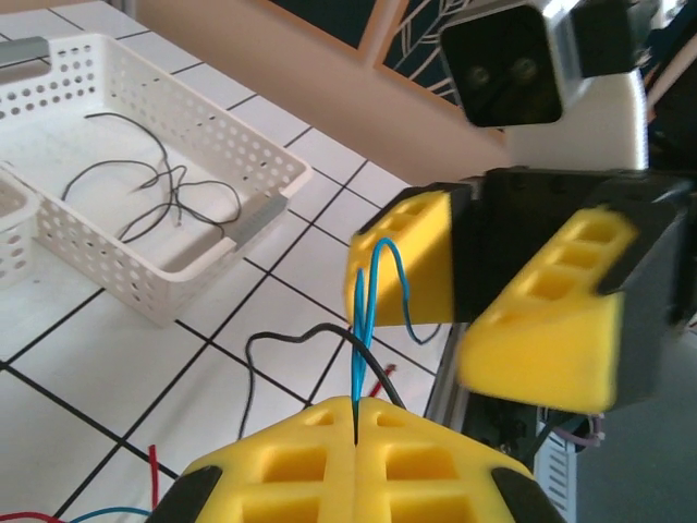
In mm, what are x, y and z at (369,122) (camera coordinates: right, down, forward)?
(37, -226, 688)

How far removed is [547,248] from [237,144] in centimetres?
40.8

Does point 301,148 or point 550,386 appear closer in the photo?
point 550,386

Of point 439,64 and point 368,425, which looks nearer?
point 368,425

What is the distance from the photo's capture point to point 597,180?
14.6cm

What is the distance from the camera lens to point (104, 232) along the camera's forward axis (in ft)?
0.992

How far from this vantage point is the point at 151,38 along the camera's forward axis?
656 mm

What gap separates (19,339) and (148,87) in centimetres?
30.0

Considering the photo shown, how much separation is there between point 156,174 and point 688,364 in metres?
0.742

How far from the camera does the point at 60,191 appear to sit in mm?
408

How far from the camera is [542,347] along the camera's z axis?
0.344 feet

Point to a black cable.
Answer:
(286,339)

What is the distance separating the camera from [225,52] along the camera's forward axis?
707 mm

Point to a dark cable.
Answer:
(173,197)

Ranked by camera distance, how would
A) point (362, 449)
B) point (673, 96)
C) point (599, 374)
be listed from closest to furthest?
point (362, 449) < point (599, 374) < point (673, 96)

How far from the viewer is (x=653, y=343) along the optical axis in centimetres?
12.0

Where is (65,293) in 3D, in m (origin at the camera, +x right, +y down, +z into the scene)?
(-0.230, 0.024, 0.350)

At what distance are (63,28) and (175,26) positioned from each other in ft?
0.584

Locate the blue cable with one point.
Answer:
[371, 284]

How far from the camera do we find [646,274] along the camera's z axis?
0.107 m
